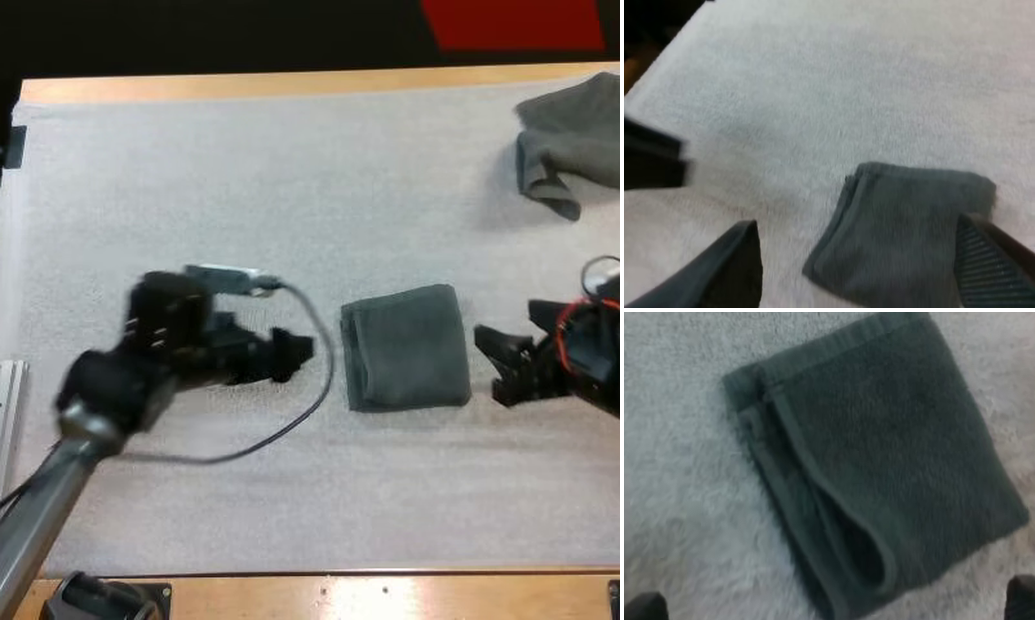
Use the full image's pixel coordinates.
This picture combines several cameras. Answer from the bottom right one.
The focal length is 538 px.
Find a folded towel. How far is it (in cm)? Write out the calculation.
Pixel: (872, 453)
Edge pixels: (814, 340), (932, 582)
Size in the image = √((932 − 814)² + (582 − 340)²) = 269 px
True size ≈ 14.8 cm
Depth = focal length × true size / size in the image = 538 × 14.8 / 269 = 29.6 cm
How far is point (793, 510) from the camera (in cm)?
27.0
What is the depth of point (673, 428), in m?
0.254
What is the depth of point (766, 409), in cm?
27.4
